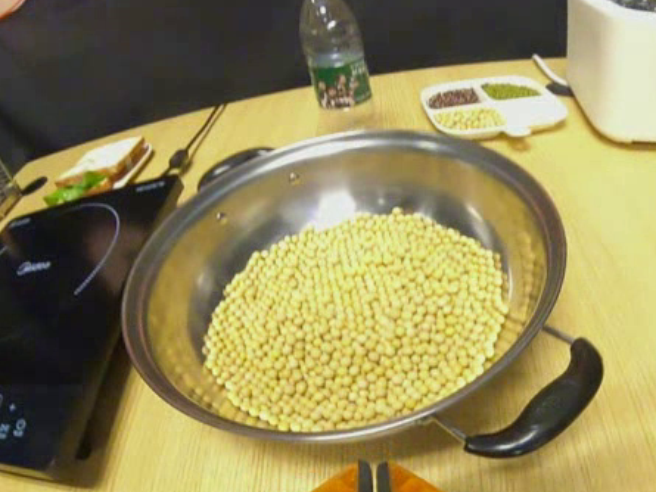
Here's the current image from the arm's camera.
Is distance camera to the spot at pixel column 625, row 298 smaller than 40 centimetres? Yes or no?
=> yes
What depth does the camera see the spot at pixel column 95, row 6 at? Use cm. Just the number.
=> 64.5
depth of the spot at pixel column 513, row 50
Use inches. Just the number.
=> 26.8
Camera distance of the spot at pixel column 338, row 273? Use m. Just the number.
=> 0.313
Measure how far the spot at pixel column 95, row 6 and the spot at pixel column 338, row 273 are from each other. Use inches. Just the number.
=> 28.6
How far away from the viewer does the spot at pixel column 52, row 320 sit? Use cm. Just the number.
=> 30.4
